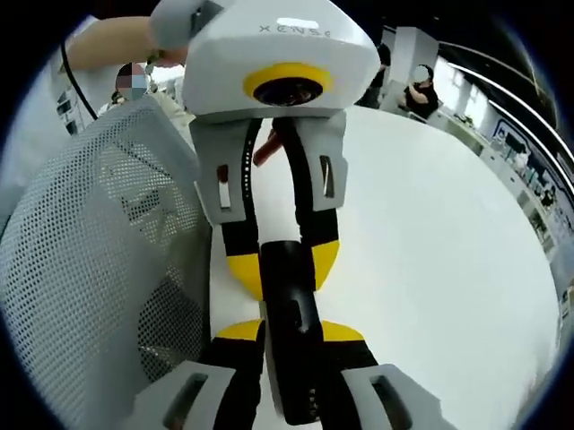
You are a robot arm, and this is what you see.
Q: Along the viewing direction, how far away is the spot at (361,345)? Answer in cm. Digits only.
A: 7.5
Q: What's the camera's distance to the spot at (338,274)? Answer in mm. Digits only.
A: 171
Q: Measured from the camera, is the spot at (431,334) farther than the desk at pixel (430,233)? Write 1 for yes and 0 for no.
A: 0
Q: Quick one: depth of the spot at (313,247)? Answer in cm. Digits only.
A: 13.9
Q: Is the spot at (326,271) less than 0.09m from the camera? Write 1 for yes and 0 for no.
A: 0
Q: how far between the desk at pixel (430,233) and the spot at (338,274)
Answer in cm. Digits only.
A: 15.8
